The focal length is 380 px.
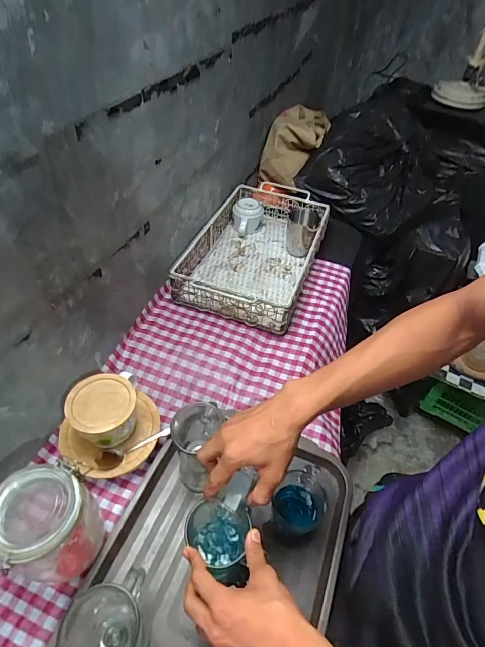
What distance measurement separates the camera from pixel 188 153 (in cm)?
71.2

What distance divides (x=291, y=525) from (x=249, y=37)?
98.3 centimetres

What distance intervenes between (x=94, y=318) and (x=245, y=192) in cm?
56.6

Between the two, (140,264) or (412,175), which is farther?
(412,175)

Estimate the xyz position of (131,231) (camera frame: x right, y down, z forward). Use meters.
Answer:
(-0.186, -0.155, 0.636)

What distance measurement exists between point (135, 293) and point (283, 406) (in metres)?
0.416

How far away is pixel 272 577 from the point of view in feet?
1.199

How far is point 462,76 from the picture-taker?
1.356 metres

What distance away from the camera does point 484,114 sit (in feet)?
4.435

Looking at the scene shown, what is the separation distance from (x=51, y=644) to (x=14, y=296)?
0.415 meters

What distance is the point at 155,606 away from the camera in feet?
1.608

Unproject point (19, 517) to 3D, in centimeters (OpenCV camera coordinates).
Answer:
(-32.0, 27.8, 54.4)

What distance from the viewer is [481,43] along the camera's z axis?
50.24 inches

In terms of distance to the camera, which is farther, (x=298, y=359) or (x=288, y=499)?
(x=298, y=359)

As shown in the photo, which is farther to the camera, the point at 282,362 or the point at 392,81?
the point at 392,81

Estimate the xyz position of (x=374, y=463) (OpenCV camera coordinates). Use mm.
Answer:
(460, 490, 1324)

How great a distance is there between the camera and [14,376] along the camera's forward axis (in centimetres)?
49.1

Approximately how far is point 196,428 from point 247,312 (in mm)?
259

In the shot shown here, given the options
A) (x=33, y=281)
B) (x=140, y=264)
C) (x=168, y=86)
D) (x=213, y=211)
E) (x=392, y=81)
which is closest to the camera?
(x=33, y=281)

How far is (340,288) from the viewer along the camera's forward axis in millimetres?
868

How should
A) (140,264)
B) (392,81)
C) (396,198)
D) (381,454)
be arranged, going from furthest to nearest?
(392,81), (381,454), (396,198), (140,264)

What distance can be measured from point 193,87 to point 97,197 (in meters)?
0.284

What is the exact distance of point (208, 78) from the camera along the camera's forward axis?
713 mm
